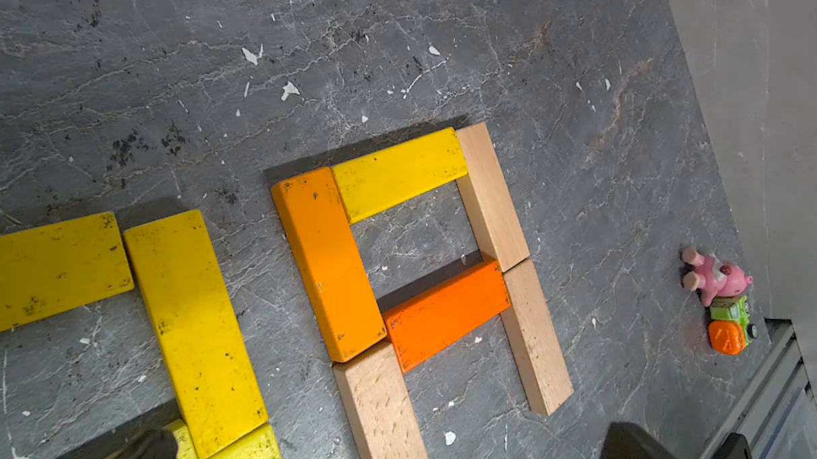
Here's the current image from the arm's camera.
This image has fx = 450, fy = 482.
Edge to edge, how wide is the orange block at (426, 322)? Round it.
It's about 3 centimetres across.
